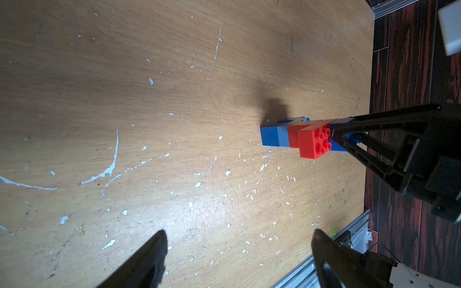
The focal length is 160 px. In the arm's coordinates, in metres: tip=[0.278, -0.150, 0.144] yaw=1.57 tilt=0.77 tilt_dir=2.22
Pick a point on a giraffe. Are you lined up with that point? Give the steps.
Giraffe: at (299, 139)
Spot straight below the gripper: (168, 185)
Gap right in the image: about 0.133 m
Gap up in the image: about 0.054 m
Image right, in the arm's axes = (cos(yaw), sin(yaw)) = (cos(1.57), sin(1.57)) = (0.001, 1.000)
Image up, in the arm's axes = (-sin(yaw), cos(yaw)) = (-1.000, 0.001)
Move = gap right * image right + gap up * image up = 0.133 * (0.001, 1.000) + 0.054 * (-1.000, 0.001) = (-0.054, 0.133) m
Goal = tip + move = (0.278, -0.150) + (-0.054, 0.133) = (0.224, -0.017) m
Length of the move = sqrt((-0.054)^2 + 0.133^2) = 0.144 m
Lined up (within 0.02 m)? 0.144 >= 0.02, so no
